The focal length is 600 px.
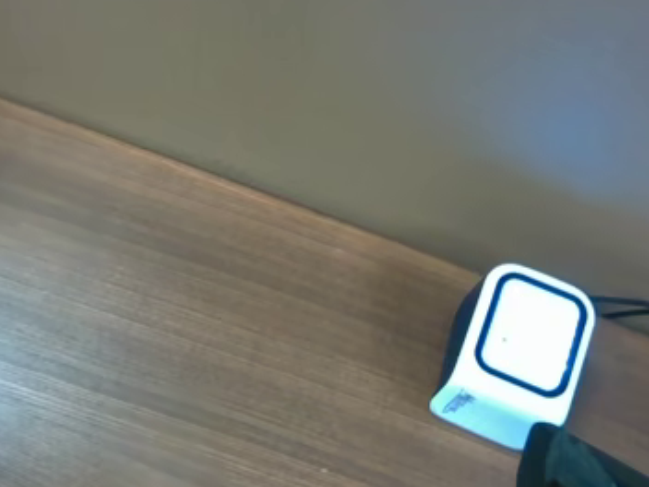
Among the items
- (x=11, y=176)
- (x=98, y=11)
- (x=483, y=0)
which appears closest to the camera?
(x=483, y=0)

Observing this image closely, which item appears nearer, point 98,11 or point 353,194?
point 98,11

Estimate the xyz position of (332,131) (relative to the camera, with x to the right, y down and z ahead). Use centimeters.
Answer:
(0.5, -9.6, 52.6)

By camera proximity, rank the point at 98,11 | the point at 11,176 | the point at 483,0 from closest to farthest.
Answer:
the point at 483,0
the point at 98,11
the point at 11,176

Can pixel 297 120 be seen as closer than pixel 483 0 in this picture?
No

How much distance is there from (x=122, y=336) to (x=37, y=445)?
10.8 centimetres

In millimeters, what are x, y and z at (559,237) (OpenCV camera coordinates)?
(199, -6, 557)

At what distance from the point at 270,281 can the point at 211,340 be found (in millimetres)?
81

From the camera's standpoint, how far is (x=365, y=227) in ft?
2.002

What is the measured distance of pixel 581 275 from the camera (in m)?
0.588

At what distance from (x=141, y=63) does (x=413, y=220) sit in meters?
0.291

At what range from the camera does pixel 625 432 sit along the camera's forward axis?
1.834 feet

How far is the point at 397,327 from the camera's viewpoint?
55.9 centimetres

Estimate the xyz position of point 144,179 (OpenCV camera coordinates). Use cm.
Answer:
(-17.9, -6.4, 57.7)

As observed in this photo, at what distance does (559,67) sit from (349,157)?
0.592ft

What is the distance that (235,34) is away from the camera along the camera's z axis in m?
0.470

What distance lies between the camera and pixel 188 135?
1.879 ft

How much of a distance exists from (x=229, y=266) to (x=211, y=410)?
13.6 centimetres

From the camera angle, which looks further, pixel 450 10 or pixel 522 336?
pixel 522 336

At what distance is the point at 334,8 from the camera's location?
43.5 centimetres

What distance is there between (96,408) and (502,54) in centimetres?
39.6

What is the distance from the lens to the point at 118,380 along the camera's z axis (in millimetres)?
467

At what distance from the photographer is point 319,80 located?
1.598 feet
